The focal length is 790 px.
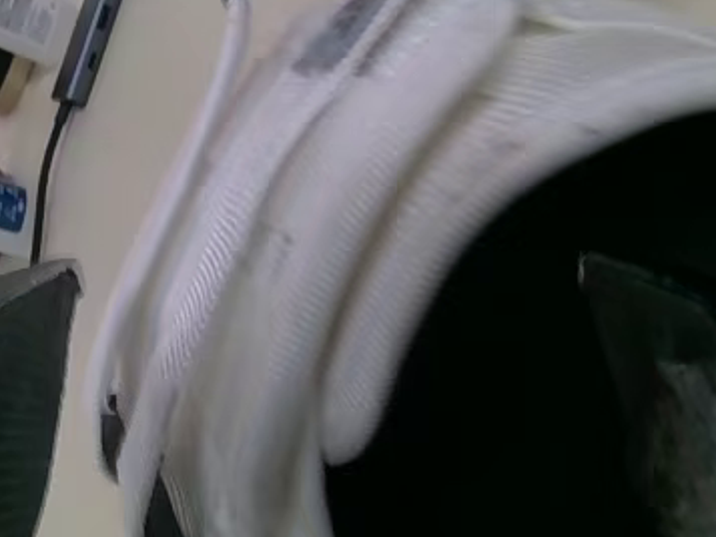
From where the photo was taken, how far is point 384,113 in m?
0.091

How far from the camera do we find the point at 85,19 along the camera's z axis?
433 millimetres

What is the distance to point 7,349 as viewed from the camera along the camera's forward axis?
7.4cm

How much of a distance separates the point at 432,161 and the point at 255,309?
0.086 ft

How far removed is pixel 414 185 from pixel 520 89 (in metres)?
0.016

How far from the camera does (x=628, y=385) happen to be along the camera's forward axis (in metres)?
0.097

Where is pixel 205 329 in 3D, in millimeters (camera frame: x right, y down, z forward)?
(-18, 7, 93)

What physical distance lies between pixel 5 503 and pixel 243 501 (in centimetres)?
2.7

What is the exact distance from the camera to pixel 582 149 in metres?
0.082

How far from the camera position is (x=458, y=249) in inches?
3.59

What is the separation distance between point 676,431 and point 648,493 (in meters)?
0.012

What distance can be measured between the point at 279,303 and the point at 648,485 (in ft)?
0.154

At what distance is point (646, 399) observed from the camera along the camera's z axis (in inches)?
3.65

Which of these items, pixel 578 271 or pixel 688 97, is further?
pixel 578 271

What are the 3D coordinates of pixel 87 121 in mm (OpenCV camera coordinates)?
(-152, -82, 422)

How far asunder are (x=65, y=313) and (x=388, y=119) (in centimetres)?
4.7

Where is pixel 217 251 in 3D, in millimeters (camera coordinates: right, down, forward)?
(-18, -2, 96)

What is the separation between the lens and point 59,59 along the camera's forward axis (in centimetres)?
48.3

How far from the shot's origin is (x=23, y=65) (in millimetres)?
507
